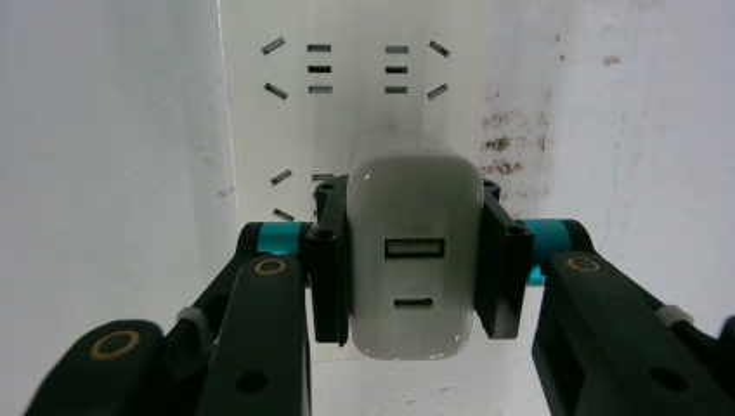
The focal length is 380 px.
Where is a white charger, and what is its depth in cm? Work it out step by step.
Pixel: (415, 184)
Edges: (351, 246), (477, 246)
Size in the image = 477 − 351 = 126 px
True size ≈ 3.0 cm
Depth = focal length × true size / size in the image = 380 × 3.0 / 126 = 9.0 cm
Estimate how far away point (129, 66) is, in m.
0.14
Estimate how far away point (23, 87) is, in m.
0.14
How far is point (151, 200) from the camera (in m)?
0.15
